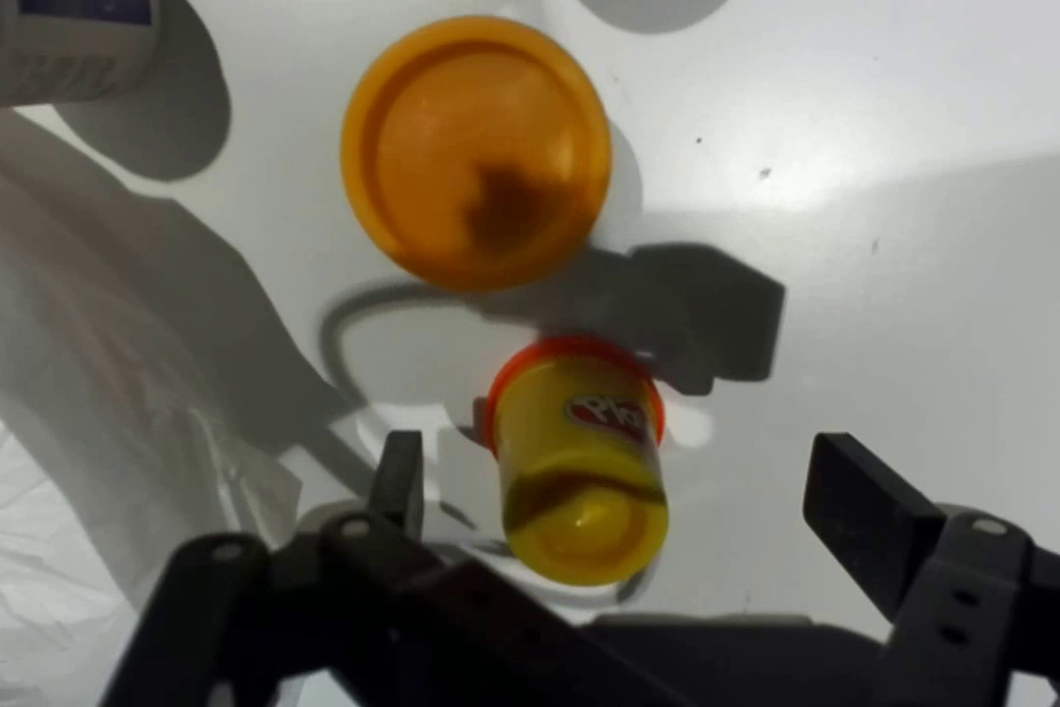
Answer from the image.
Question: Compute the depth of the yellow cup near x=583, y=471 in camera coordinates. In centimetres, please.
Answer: Looks like 16.2 cm.

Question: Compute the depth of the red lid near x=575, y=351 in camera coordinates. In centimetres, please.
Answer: Looks like 20.3 cm.

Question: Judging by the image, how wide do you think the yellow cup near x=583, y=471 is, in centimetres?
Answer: Around 3.8 cm, I'd say.

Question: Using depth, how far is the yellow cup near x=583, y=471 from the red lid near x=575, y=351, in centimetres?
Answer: They're about 5.0 cm apart.

